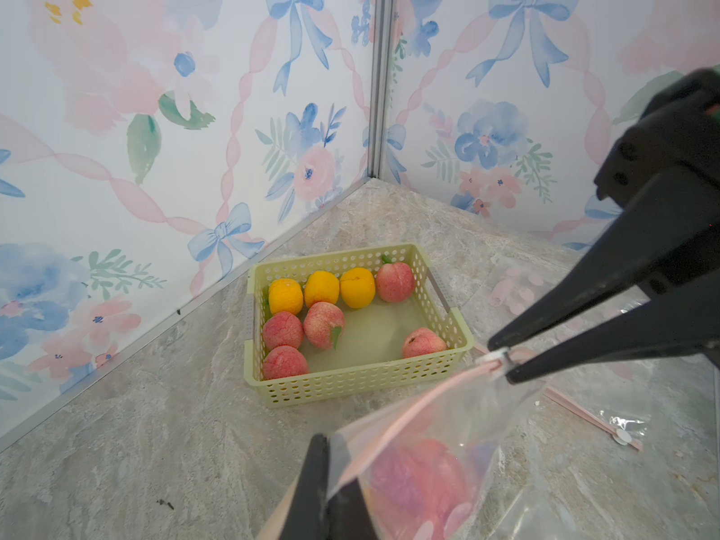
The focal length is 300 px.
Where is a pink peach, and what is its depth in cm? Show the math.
Location: (324, 319)
Edges: (305, 317), (341, 331)
Size in pixels = √((341 - 305)² + (331 - 317)²) = 39 px
Actual size ≈ 5.7 cm
Distance = focal length × actual size / size in pixels = 300 × 5.7 / 39 = 43.8 cm
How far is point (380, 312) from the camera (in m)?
0.527
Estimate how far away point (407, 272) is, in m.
0.509
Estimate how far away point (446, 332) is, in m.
0.447
